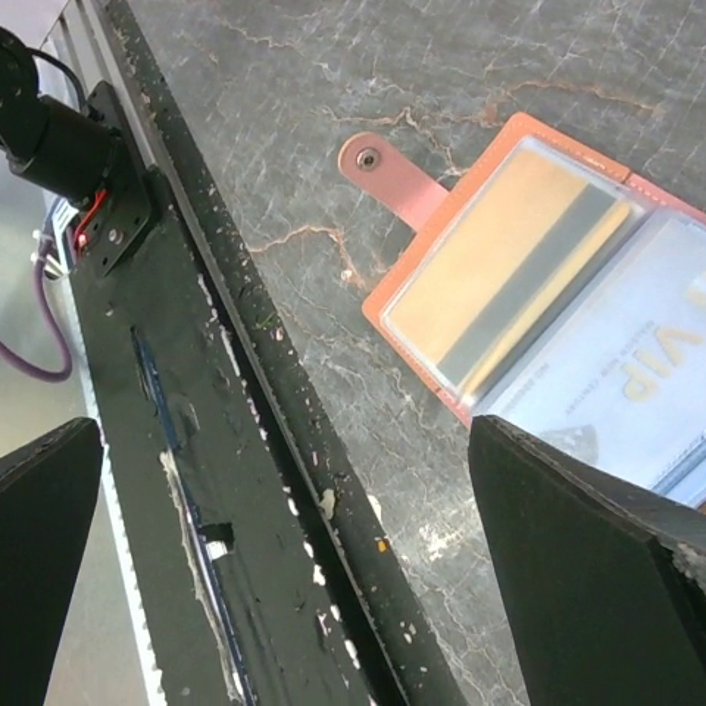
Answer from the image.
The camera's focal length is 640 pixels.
<question>If someone blew on the pale VIP card seen at x=693, y=324 from the side facing the middle of the photo, which way would it drift in the image, right or left?</question>
<answer>right</answer>
<question>Which direction should a lid resting on the pale VIP card seen at x=693, y=324 be shifted in the image to cover the gold credit card seen at x=542, y=219 instead, right or left?</question>
<answer>left</answer>
<question>Which side of the image, right or left, is farther from the gold credit card seen at x=542, y=219?</question>
<answer>left</answer>
